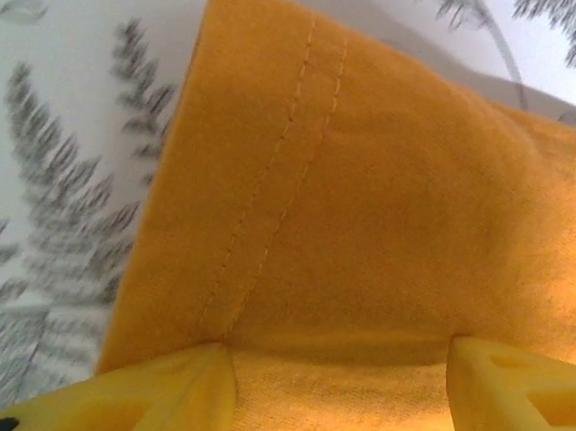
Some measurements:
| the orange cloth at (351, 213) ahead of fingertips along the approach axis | 11 mm |
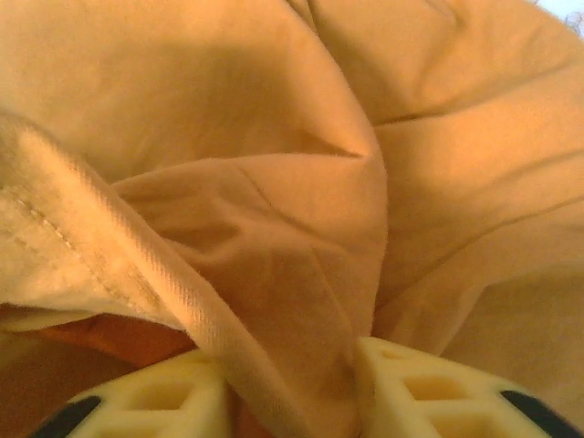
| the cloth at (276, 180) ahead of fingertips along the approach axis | 35 mm |
